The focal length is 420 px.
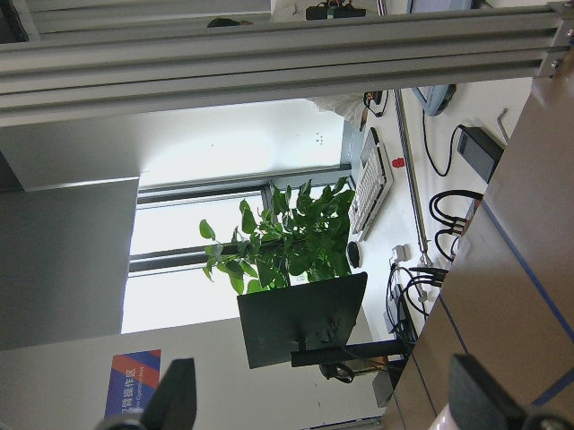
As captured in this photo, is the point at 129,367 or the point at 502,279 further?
the point at 129,367

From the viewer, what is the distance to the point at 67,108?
1.189 ft

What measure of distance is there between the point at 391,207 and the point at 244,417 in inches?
68.14

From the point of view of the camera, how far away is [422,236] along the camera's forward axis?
0.926m

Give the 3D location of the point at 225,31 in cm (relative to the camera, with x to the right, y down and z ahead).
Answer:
(-5.4, -15.5, 35.3)

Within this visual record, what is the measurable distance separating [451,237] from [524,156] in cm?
30.6

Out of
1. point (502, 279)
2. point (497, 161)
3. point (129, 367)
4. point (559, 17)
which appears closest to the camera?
point (559, 17)

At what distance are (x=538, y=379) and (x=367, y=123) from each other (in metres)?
0.926

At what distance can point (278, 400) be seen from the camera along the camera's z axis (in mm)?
2399

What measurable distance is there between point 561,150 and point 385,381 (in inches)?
36.98

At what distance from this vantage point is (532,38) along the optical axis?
0.387 metres

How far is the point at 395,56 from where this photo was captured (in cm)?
37.5

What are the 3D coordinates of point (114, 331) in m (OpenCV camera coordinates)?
(-1.160, 0.778, 2.770)

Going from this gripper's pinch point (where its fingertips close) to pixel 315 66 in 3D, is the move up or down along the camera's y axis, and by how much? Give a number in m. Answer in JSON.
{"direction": "up", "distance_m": 0.190}

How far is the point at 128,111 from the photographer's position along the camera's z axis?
37.3 centimetres

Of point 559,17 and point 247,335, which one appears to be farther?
point 247,335

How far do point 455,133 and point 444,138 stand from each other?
0.056 m

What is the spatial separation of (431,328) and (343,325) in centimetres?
37.3

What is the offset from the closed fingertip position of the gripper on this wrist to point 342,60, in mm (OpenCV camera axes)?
(35, -194, 209)

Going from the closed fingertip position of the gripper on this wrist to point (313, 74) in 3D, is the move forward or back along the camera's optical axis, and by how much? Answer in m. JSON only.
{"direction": "forward", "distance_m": 0.215}

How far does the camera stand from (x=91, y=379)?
2.478 metres

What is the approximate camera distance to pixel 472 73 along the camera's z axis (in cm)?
40.3

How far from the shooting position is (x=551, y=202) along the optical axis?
457mm

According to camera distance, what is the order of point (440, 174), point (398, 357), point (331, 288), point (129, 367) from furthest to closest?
point (129, 367) > point (398, 357) > point (331, 288) > point (440, 174)

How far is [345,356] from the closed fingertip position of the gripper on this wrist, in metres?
1.038

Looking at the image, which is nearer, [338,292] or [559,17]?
[559,17]

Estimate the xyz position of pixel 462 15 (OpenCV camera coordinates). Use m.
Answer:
(0.157, -0.180, 0.376)
